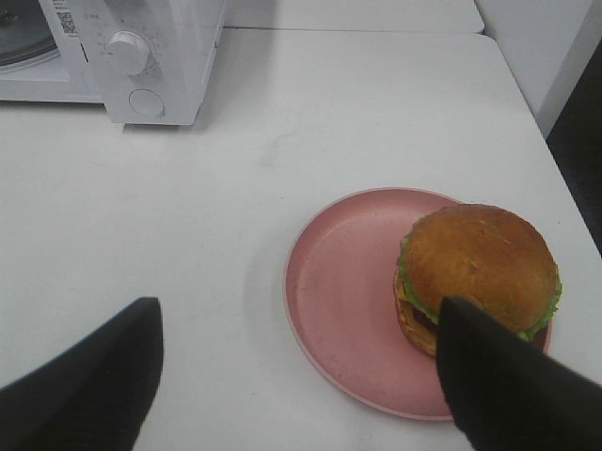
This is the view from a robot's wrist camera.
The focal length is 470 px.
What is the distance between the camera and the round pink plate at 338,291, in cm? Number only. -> 38.7
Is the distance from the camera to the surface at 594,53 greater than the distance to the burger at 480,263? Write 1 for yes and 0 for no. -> 1
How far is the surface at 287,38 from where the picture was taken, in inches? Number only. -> 26.2
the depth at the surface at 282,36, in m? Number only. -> 0.670
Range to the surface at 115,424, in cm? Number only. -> 9.1
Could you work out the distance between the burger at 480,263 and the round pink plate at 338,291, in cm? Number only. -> 13.2
